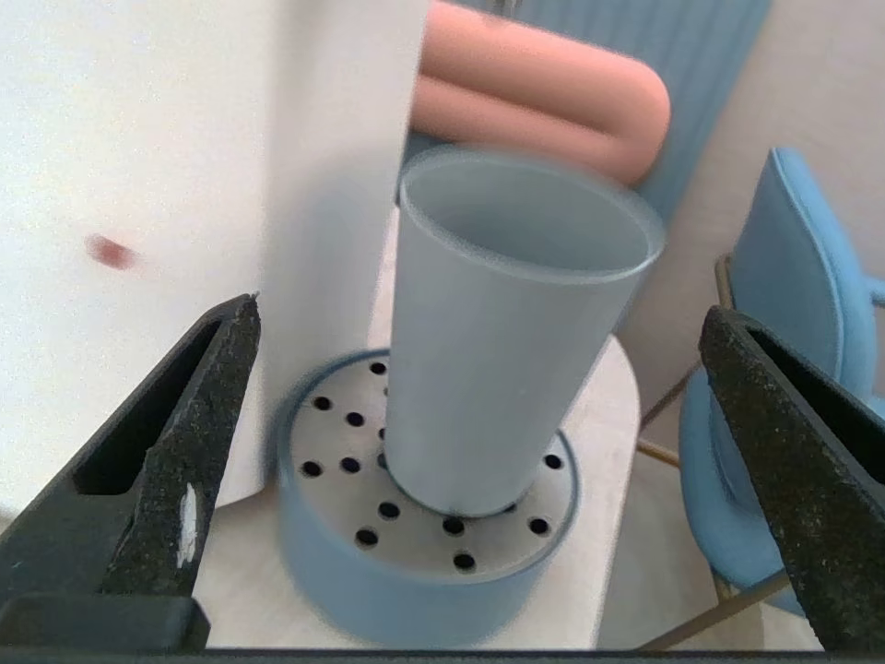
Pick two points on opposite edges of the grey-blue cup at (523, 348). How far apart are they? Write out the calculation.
Actual size: about 13.2 cm
Opposite edges: (515, 500), (535, 157)
Size in pixels = sqrt((535 - 515)^2 + (500 - 157)^2) = 344 px
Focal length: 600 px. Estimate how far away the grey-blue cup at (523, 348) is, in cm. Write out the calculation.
Distance = focal length * actual size / size in pixels = 600 * 13.2 / 344 = 23.0 cm
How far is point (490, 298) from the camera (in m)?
0.166
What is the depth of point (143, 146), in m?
0.159
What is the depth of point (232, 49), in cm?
15.5
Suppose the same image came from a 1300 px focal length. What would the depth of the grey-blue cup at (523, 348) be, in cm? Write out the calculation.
Distance = focal length * actual size / size in pixels = 1300 * 13.2 / 344 = 49.9 cm
